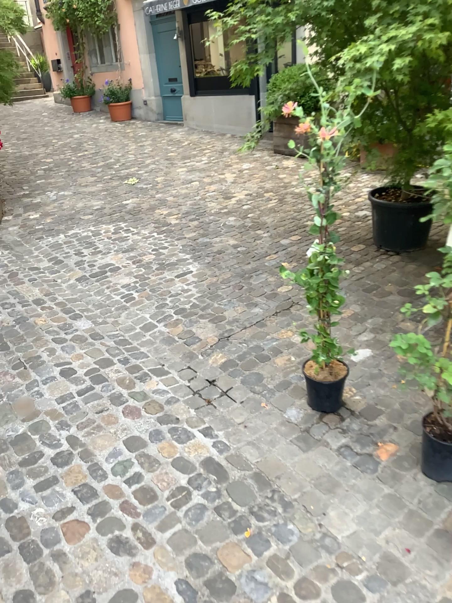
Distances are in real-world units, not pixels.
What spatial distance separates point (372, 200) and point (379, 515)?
2595 millimetres

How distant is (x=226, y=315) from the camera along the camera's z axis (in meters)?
3.16

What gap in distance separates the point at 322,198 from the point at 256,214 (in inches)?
121

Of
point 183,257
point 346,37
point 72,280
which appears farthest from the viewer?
point 183,257

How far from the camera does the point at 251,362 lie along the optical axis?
2.69 metres

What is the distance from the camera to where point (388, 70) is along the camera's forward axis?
7.86ft

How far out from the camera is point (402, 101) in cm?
318

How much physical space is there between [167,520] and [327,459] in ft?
2.28

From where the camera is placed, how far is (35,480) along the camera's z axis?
78.0 inches

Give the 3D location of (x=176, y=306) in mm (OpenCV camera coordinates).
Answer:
(-322, 75, 3318)

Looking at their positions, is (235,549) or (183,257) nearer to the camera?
(235,549)

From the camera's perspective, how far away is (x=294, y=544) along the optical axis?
1685mm

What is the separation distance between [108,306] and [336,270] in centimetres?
181

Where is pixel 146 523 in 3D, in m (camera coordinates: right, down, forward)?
(-0.28, 0.81, 1.78)

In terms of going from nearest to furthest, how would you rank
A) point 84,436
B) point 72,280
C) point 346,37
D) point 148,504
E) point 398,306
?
point 148,504 → point 84,436 → point 398,306 → point 346,37 → point 72,280

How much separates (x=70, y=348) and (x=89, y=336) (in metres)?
0.15

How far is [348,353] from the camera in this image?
2.64 m

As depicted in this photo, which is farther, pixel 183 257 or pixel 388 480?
pixel 183 257

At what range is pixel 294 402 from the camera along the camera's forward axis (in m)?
2.39

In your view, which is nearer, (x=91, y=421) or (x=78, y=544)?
(x=78, y=544)

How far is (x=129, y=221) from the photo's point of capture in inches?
194

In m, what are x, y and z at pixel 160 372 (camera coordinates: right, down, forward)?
(-0.34, 0.41, 2.65)

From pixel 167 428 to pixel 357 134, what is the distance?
7.10ft
